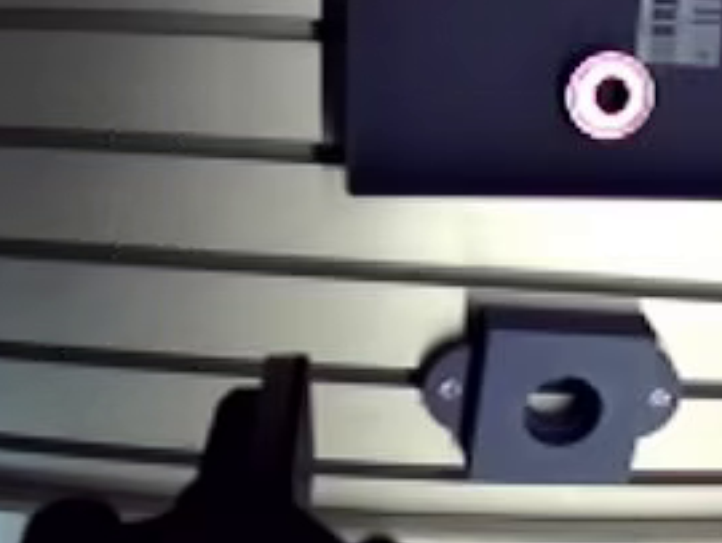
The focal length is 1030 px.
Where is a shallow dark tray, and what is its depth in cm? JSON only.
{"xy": [458, 36], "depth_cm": 39.4}
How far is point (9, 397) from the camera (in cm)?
45.2
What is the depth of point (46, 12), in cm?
39.2
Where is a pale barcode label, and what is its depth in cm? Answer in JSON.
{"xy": [685, 6], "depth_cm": 39.1}
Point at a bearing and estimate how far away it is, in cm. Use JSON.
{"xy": [611, 94], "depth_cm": 40.2}
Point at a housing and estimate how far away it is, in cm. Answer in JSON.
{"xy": [557, 399], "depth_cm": 46.1}
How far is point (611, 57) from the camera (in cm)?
38.8
